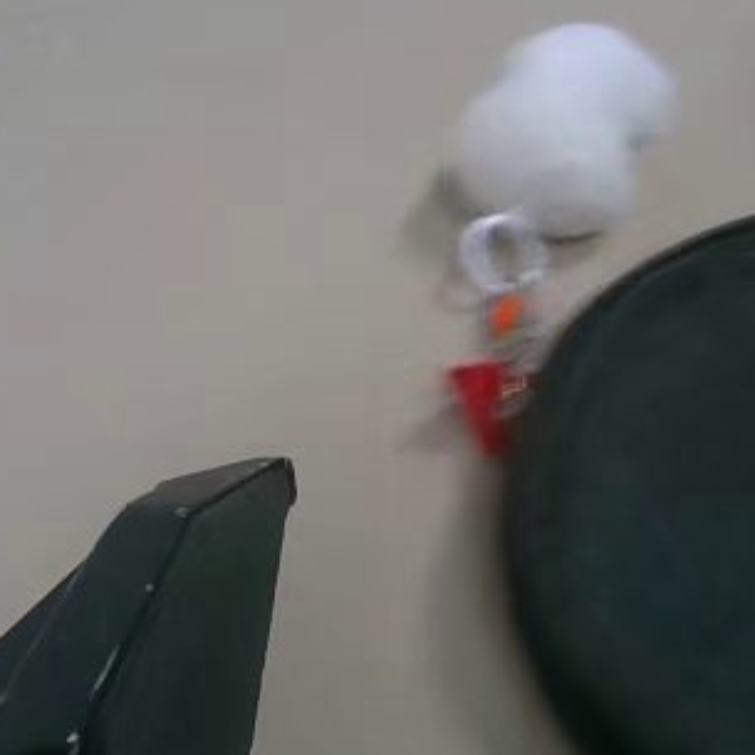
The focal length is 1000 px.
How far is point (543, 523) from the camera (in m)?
0.194
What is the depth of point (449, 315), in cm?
25.5
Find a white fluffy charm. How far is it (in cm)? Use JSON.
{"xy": [553, 137], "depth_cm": 26.7}
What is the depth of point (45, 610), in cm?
6.8
